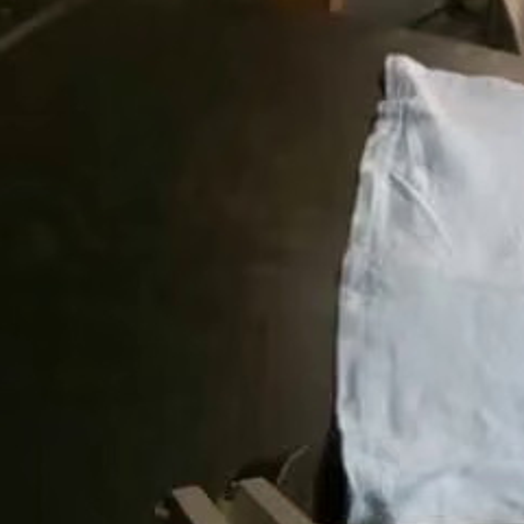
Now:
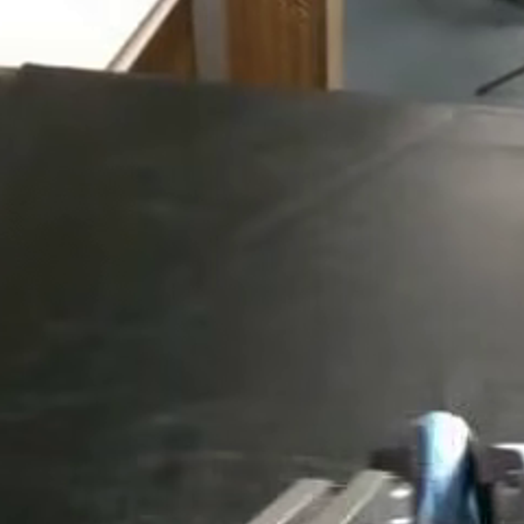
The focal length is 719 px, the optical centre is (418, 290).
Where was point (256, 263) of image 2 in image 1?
[280, 71]
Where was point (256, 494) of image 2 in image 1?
[276, 142]
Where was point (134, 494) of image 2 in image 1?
[216, 131]
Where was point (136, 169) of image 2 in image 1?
[210, 23]
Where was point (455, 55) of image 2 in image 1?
hidden
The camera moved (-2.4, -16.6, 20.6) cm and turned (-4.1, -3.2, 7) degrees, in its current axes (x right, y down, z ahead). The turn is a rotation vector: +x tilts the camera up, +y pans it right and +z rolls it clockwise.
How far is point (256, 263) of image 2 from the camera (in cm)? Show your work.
Match in image 1: (280, 71)
Lens distortion: small
Corrected for the turn = (280, 71) rotated by (4.1, 3.2, -7) degrees = (289, 33)
Shift in y = 33 - 263 = -230 px
Pixels from centre = 33 - 290 = -257 px
Depth = (focal length * move down - pixels from centre * move ahead) / shift = (719 * (-16.6) - (-257) * 20.6) / (-230) = (-11935.4 - (-5294.2)) / (-230) = -6641.2 / (-230) = 28.9 cm
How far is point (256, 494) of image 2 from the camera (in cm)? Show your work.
Match in image 1: (276, 142)
Lens distortion: small
Corrected for the turn = (276, 142) rotated by (4.1, 3.2, -7) degrees = (295, 106)
Shift in y = 106 - 494 = -388 px
Pixels from centre = 106 - 290 = -184 px
Depth = (focal length * move down - pixels from centre * move ahead) / shift = (719 * (-16.6) - (-184) * 20.6) / (-388) = (-11935.4 - (-3790.4)) / (-388) = -8145 / (-388) = 21.0 cm
